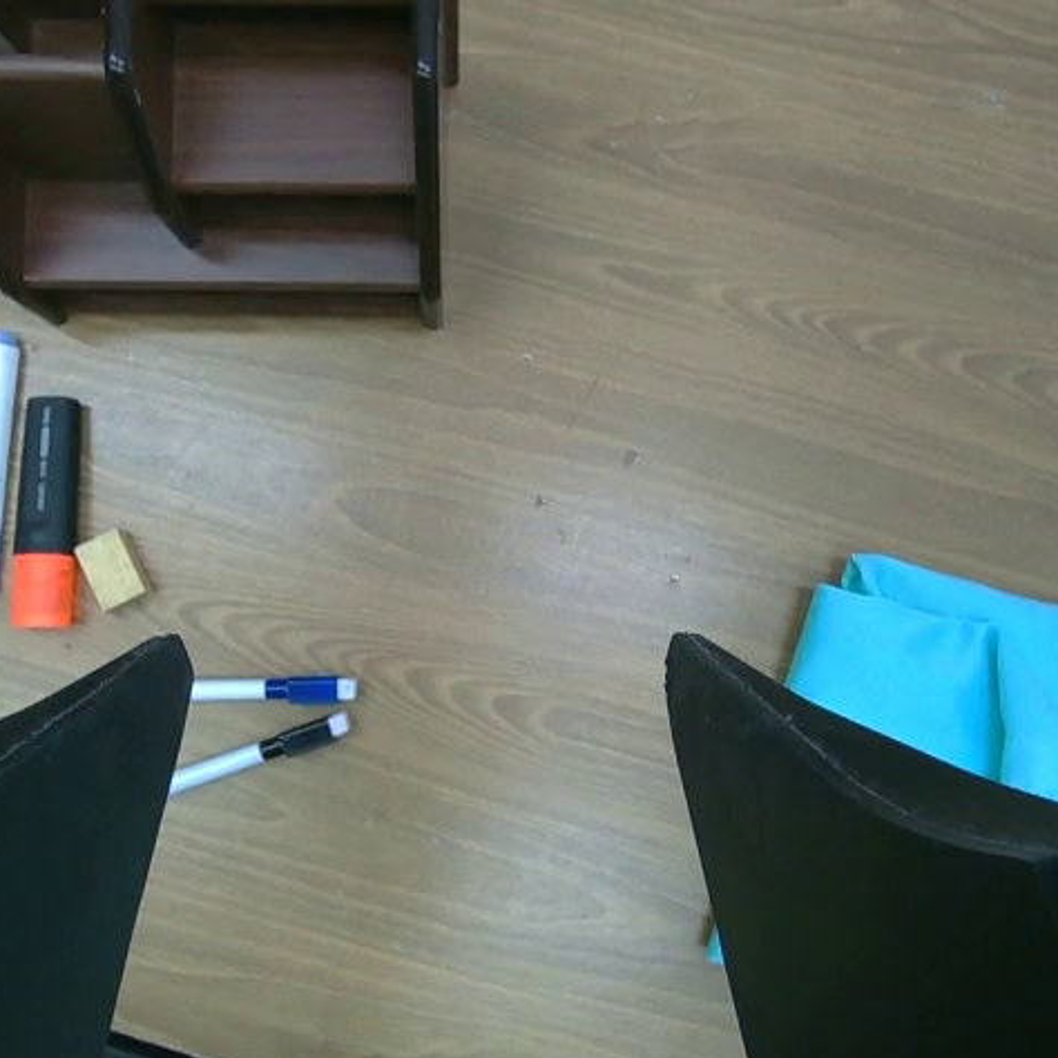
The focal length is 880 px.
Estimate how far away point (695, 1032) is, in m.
0.39
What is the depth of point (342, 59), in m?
0.33
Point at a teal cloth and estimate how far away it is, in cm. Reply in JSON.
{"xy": [1030, 693], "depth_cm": 36.4}
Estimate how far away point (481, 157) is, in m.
0.42
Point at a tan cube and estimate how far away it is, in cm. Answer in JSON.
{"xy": [108, 559], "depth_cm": 39.2}
